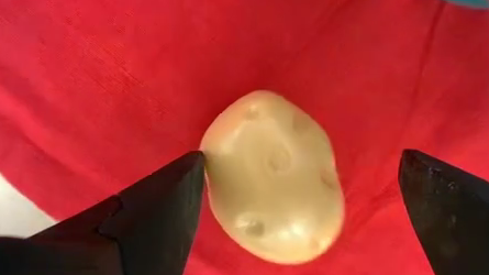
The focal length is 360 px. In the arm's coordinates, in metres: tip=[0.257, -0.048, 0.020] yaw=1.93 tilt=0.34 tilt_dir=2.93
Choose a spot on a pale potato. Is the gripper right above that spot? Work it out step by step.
Pale potato: at (274, 176)
Where the gripper would land: (293, 166)
Offset right in the picture ≈ -0.007 m
Offset up in the picture ≈ -0.003 m
Picture right, in the arm's axes = (cos(yaw), sin(yaw)) = (cos(1.93), sin(1.93)) = (-0.352, 0.936)
Picture up, in the arm's axes = (-sin(yaw), cos(yaw)) = (-0.936, -0.352)
Move = offset right · picture right + offset up · picture up = -0.007 · (-0.352, 0.936) + (-0.003) · (-0.936, -0.352) = (0.005, -0.005) m
New position = tip + move = (0.257, -0.048) + (0.005, -0.005) = (0.262, -0.053) m
Length of the move = √(0.005² + (-0.005)²) = 0.007 m
Lined up (within 0.02 m)? 0.007 < 0.02, so yes
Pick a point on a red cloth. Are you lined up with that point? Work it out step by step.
Red cloth: at (70, 33)
Where the gripper would land: (293, 166)
Offset right in the picture ≈ -0.070 m
Offset up in the picture ≈ 0.041 m
Picture right, in the arm's axes = (cos(yaw), sin(yaw)) = (cos(1.93), sin(1.93)) = (-0.352, 0.936)
Picture up, in the arm's axes = (-sin(yaw), cos(yaw)) = (-0.936, -0.352)
Move = offset right · picture right + offset up · picture up = -0.070 · (-0.352, 0.936) + 0.041 · (-0.936, -0.352) = (-0.014, -0.080) m
New position = tip + move = (0.257, -0.048) + (-0.014, -0.080) = (0.243, -0.128) m
Length of the move = √((-0.014)² + (-0.080)²) = 0.081 m
Lined up (within 0.02 m)? 0.081 ≥ 0.02, so no
